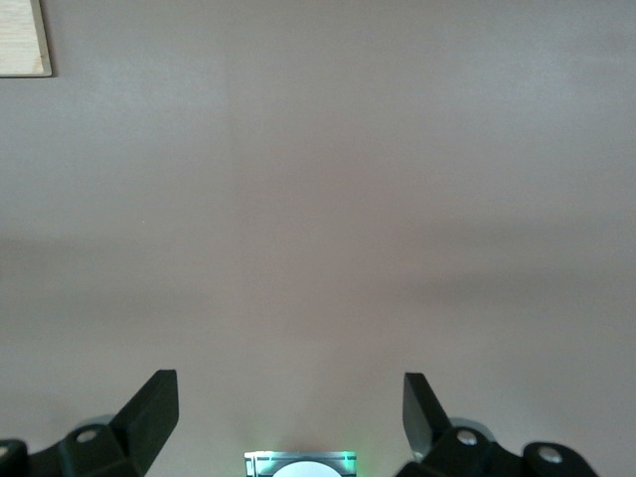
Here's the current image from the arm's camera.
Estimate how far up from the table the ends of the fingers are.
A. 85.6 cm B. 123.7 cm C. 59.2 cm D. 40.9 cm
D
